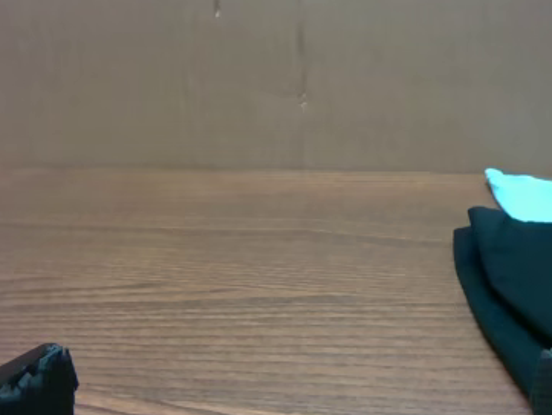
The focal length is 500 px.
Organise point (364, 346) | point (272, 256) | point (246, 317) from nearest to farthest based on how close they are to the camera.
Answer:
1. point (364, 346)
2. point (246, 317)
3. point (272, 256)

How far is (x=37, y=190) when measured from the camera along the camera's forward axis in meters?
0.648

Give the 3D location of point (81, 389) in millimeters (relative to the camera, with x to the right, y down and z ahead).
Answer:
(-129, 122, 342)

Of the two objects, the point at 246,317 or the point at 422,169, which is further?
the point at 422,169

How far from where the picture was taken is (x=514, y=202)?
0.516 meters

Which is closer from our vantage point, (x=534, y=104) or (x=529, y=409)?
(x=529, y=409)

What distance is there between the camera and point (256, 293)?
0.422 m

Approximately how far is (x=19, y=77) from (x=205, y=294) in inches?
17.57

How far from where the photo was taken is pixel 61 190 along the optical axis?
64.3cm

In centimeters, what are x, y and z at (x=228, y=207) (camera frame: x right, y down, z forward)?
(-5.3, 0.0, 56.7)

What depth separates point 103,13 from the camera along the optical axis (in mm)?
610

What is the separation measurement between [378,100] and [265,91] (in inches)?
5.51

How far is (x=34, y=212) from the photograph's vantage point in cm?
59.3

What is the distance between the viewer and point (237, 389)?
0.331 m

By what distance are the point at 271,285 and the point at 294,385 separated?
0.112 m

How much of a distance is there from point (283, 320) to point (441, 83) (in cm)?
35.4

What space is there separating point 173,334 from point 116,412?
0.244ft

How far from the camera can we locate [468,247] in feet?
1.457

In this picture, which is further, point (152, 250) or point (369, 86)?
point (369, 86)

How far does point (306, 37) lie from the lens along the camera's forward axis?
0.579 meters

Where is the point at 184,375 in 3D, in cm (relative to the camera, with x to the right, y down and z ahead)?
(-6.2, 11.5, 34.6)

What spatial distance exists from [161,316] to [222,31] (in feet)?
1.162

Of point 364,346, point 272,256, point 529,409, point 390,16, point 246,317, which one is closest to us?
point 529,409
